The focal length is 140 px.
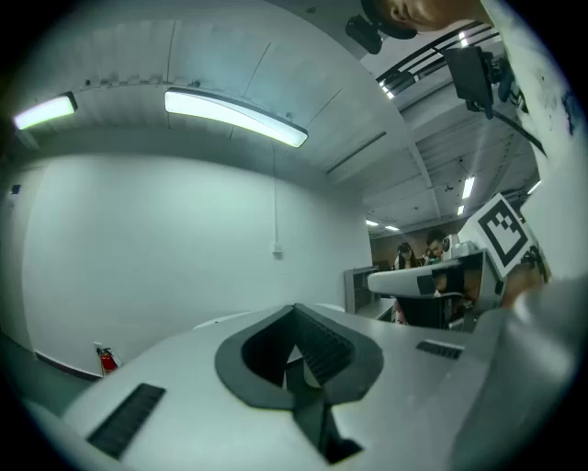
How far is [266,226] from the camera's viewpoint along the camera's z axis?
1.435m

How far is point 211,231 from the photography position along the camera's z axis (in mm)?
1129

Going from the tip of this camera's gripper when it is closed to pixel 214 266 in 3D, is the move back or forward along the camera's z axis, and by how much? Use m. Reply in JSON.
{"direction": "forward", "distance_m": 0.972}

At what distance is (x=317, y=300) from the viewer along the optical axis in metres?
1.576

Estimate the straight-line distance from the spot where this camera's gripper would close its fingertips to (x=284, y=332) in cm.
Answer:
3.0

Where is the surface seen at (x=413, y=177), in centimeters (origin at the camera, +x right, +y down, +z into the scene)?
(257.2, -125.5, 226.6)

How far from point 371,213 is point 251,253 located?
4.513 m

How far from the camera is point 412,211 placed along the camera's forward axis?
4.048 metres

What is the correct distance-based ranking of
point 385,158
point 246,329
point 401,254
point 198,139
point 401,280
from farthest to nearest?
point 385,158 → point 401,254 → point 198,139 → point 401,280 → point 246,329

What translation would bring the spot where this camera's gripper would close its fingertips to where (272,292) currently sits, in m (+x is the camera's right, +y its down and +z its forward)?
(-0.209, 0.500, 1.199)

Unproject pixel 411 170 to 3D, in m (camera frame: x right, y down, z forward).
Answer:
(2.325, -1.288, 2.091)

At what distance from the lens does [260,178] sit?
1516mm

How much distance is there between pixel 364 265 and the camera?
2287mm

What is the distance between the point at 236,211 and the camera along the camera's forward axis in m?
1.293

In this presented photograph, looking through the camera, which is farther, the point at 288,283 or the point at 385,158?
the point at 385,158

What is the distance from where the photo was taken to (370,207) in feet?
11.866

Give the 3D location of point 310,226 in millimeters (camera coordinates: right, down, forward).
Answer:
(221, -120, 1764)

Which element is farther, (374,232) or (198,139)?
(374,232)

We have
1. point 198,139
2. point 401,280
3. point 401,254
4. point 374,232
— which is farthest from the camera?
point 374,232

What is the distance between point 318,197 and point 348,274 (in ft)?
3.955

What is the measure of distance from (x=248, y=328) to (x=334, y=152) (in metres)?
2.210

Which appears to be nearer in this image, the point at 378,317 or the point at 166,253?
the point at 166,253

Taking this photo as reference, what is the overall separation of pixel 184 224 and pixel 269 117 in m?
1.128

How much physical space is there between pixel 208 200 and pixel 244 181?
444mm

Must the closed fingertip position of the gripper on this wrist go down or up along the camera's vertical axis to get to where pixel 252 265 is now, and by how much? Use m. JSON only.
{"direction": "down", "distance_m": 0.223}

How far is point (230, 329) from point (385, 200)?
405.6cm

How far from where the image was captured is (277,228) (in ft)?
4.915
